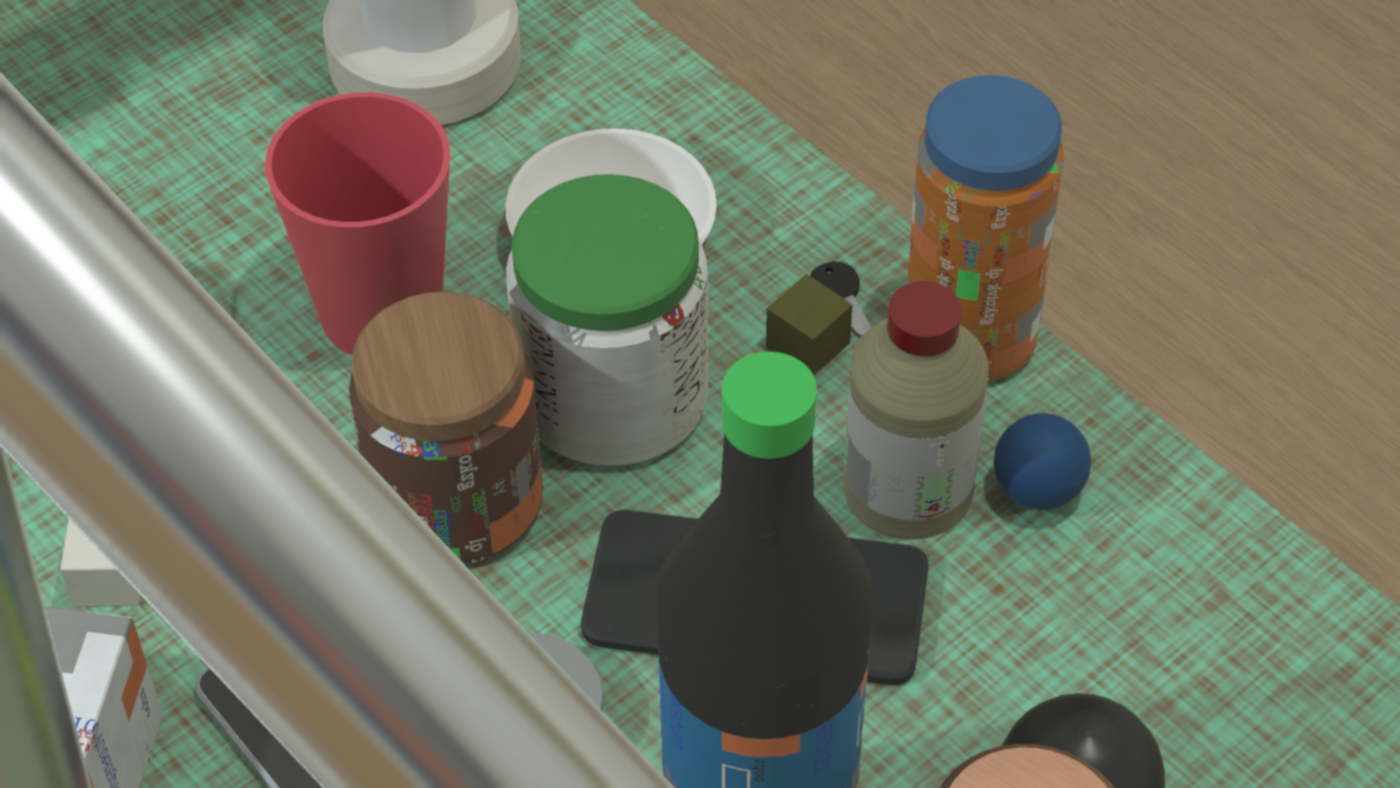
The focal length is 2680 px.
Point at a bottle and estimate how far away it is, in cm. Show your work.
Position in the image: (915, 416)
Opposite edges: (848, 403), (983, 416)
Span in the image = sqrt((983 - 848)**2 + (416 - 403)**2) = 136 px
Actual span ~ 5.7 cm
Depth = focal length * actual span / span in the image = 2680 * 5.7 / 136 = 112.3 cm
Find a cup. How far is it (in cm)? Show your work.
Position in the image: (360, 182)
Opposite edges: (291, 244), (448, 185)
Span in the image = sqrt((448 - 291)**2 + (244 - 185)**2) = 168 px
Actual span ~ 7.5 cm
Depth = focal length * actual span / span in the image = 2680 * 7.5 / 168 = 119.6 cm
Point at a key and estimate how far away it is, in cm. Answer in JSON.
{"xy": [844, 288], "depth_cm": 126.7}
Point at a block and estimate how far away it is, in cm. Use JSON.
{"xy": [809, 323], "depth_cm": 122.2}
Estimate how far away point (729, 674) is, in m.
0.92
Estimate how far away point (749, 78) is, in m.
2.59
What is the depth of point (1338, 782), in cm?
110.4
